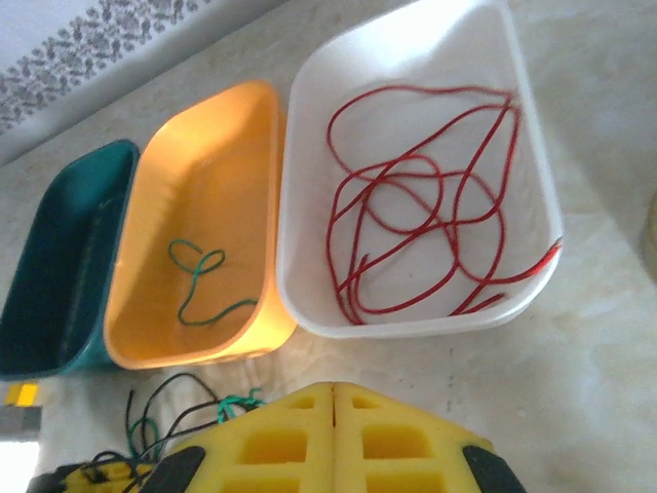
1. camera to the point at <610, 412> distance pls
Use cm. Reply in plain English.
Measured from the camera, the point at <610, 412> is 20.7 centimetres away.
2. the depth at the point at <271, 281>? Use cm. Reply in plain English.
The estimated depth of the point at <271, 281> from the camera is 25.9 centimetres.
3. What's the depth of the point at <491, 19> in this frame? Use cm. Reply in plain English.
Relative to the camera, the point at <491, 19> sits at a depth of 26.9 centimetres.
4. Roughly how far is the point at <610, 412> from the point at <259, 42> in the actual scene? Use cm. Reply in plain English.
The actual distance between the point at <610, 412> and the point at <259, 42> is close to 50.1 centimetres.
5. How far is the point at <257, 349> from me, looking through this camera? Use cm. Reply in plain English.
The point at <257, 349> lies at roughly 28.8 centimetres from the camera.
6. Which one is farther, camera-wise: the point at <259, 42> or the point at <385, 446>? Reply in plain English.
Given the point at <259, 42> and the point at <385, 446>, the farther one from the lens is the point at <259, 42>.
7. How far away from the viewer does the point at <621, 290> sit? Use cm. Reply in plain English.
As far as I can tell, the point at <621, 290> is 22.5 centimetres from the camera.
8. How much distance lies between the point at <621, 290> and the point at <257, 349>, point to point? Use cm. Reply in plain English.
Taking depth into account, the point at <621, 290> and the point at <257, 349> are 23.0 centimetres apart.
